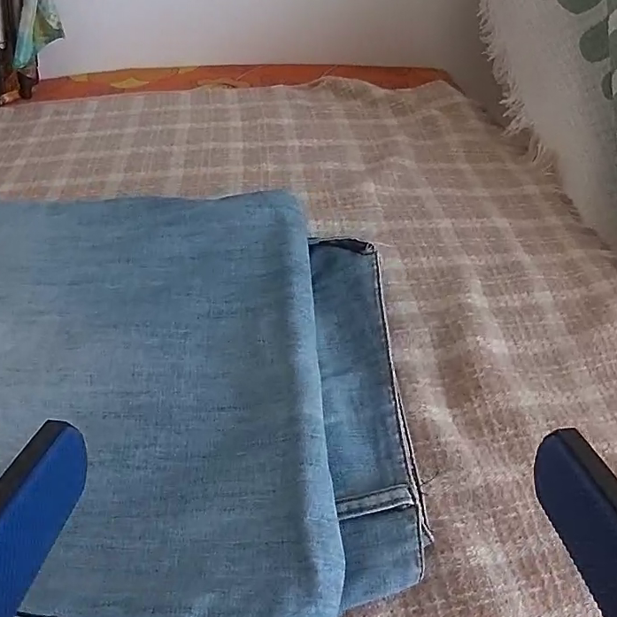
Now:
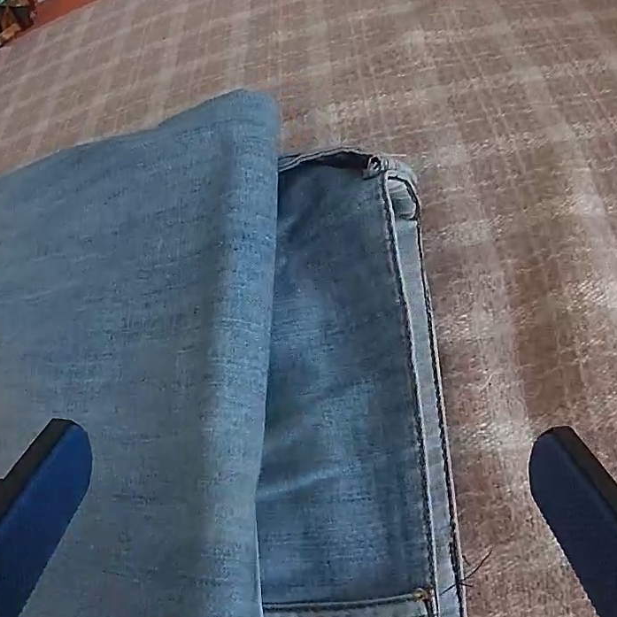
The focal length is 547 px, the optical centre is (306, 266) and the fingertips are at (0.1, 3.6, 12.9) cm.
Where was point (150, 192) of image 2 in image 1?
[221, 237]
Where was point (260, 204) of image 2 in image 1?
[305, 256]
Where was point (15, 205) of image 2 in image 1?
[88, 225]
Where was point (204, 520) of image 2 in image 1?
[298, 439]
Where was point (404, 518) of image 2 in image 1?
[387, 444]
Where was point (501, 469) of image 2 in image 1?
[438, 429]
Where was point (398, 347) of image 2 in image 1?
[381, 349]
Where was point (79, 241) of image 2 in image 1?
[159, 258]
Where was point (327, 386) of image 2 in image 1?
[331, 371]
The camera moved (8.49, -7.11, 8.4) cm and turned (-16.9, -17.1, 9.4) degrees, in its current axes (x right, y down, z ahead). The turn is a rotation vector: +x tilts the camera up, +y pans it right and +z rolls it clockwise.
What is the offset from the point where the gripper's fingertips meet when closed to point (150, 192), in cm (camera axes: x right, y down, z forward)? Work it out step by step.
In image 1: (221, 237)
Lens distortion: small
Without the rotation = (221, 237) rotated by (16.9, 17.1, -9.4) degrees = (368, 69)
Disparity in x = 368 − 150 = 218 px
Pixels from centre = 368 − 306 = 62 px
Depth = (focal length × move right − pixels from centre × move ahead) ÷ disparity = (547 × 8.49 − 62 × 8.4) ÷ 218 = (4644.03 − 520.8) ÷ 218 = 4123.23 ÷ 218 = 18.9 cm
Right of the camera ≈ -5.6 cm
Down from the camera ≈ -2.6 cm
From the fingertips = (right, down, depth) − fingertips = (-5.6, -2.6, 18.9) − (0.1, 3.6, 12.9) = (-5.7, -6.2, 6.0) cm
Between the fingers? no
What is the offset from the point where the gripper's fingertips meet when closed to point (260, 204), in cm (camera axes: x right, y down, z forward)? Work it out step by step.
In image 1: (305, 256)
Lens distortion: small
Without the rotation = (305, 256) rotated by (16.9, 17.1, -9.4) degrees = (462, 70)
Disparity in x = 462 − 260 = 202 px
Pixels from centre = 462 − 306 = 156 px
Depth = (focal length × move right − pixels from centre × move ahead) ÷ disparity = (547 × 8.49 − 156 × 8.4) ÷ 202 = (4644.03 − 1310.4) ÷ 202 = 3333.63 ÷ 202 = 16.5 cm
Right of the camera = (x − centre x) × depth ÷ focal length = (260 − 306) × 16.5 ÷ 547 = -1.4 cm
Down from the camera = (y − centre y) × depth ÷ focal length = (204 − 266) × 16.5 ÷ 547 = -1.9 cm
From the fingertips = (right, down, depth) − fingertips = (-1.4, -1.9, 16.5) − (0.1, 3.6, 12.9) = (-1.5, -5.5, 3.6) cm
Between the fingers? no
